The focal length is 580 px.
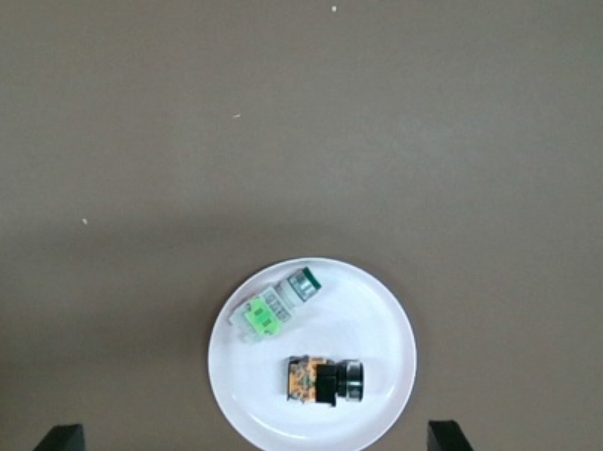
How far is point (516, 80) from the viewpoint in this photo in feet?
1.70

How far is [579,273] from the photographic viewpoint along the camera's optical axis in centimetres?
52.8

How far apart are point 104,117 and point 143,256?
130 millimetres

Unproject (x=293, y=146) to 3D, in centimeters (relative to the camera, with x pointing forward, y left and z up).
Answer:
(52.1, 0.8, 7.1)

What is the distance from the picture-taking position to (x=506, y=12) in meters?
0.52

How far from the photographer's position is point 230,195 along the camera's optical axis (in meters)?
0.52

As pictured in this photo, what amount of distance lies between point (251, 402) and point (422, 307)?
0.18 metres

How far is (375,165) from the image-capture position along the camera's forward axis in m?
0.52

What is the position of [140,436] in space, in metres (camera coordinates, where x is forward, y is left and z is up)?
(0.534, 0.149, -0.196)

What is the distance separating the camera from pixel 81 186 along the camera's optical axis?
1.711ft

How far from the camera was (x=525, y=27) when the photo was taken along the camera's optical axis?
1.694 ft

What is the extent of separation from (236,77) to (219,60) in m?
0.02

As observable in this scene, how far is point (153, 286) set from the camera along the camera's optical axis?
0.53m

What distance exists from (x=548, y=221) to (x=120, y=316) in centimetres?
39.8

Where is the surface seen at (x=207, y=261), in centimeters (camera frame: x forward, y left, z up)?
(52.6, 8.5, -3.3)

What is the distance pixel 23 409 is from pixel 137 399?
10.7 cm

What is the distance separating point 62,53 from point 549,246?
472mm

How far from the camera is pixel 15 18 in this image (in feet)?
1.68
